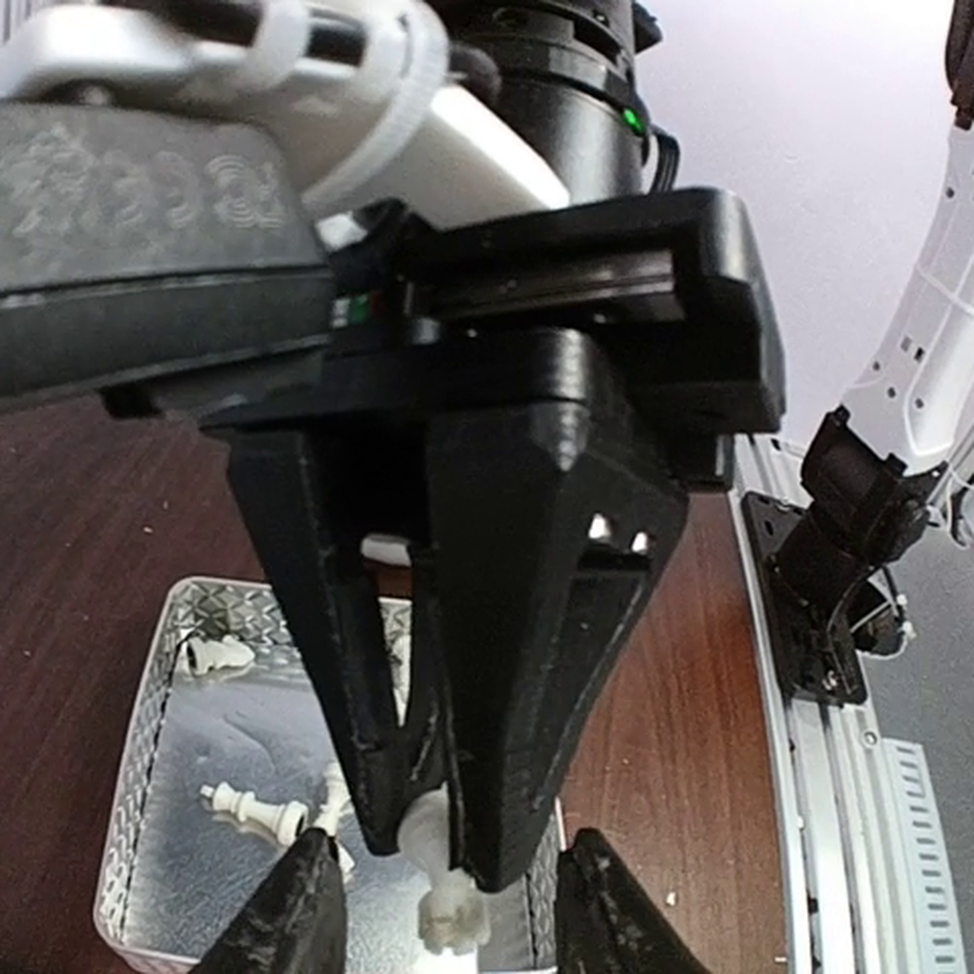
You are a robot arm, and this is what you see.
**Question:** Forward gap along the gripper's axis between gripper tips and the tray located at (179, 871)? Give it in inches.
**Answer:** 3.7 inches

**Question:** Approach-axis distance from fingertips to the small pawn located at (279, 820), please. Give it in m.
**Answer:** 0.124 metres

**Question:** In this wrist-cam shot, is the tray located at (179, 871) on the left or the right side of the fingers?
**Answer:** Left

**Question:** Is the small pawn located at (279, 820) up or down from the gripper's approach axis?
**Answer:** Down

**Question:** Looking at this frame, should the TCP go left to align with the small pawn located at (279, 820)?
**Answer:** Yes

